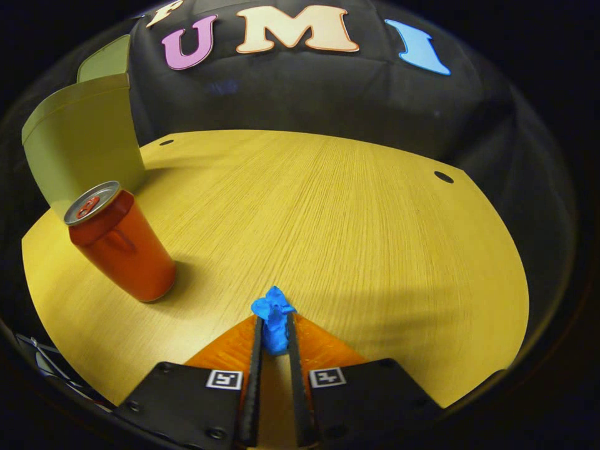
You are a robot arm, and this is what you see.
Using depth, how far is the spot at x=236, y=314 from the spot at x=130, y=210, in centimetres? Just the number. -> 13.5
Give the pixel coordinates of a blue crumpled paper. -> x=274, y=319
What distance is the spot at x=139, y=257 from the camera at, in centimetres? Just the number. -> 12.1
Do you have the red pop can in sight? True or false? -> true
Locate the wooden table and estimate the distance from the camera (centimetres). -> x=349, y=237, 23.8 centimeters
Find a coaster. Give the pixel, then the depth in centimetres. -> coaster not found
